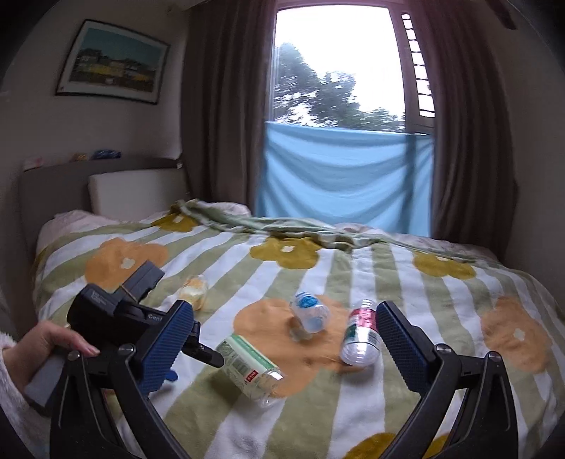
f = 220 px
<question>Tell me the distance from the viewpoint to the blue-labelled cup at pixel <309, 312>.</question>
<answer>About 38.0 cm</answer>
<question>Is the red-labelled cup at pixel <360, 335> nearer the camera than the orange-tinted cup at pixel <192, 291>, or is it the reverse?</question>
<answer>The red-labelled cup</answer>
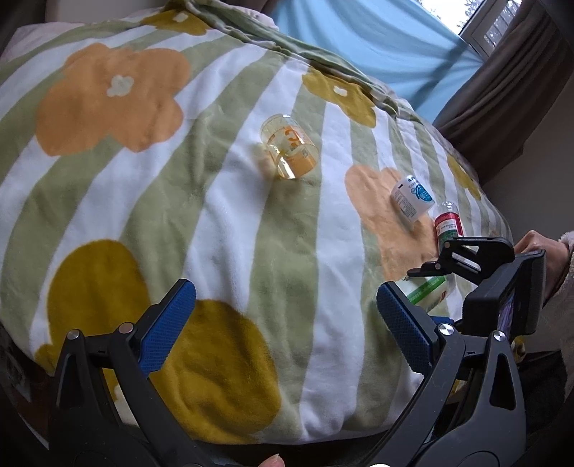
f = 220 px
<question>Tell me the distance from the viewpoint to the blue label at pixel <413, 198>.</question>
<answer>About 35.3 cm</answer>
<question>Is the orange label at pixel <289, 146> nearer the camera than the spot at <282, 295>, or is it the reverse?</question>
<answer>The spot at <282, 295></answer>
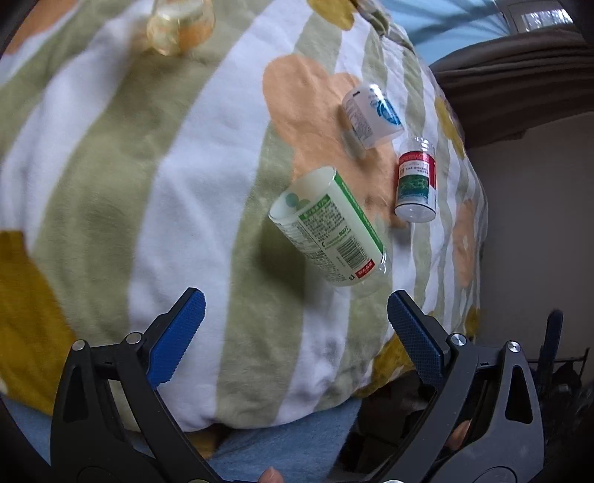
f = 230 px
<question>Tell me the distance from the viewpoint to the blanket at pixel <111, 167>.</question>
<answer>About 10.7 cm</answer>
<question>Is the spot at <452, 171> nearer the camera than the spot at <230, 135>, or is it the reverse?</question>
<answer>The spot at <230, 135></answer>
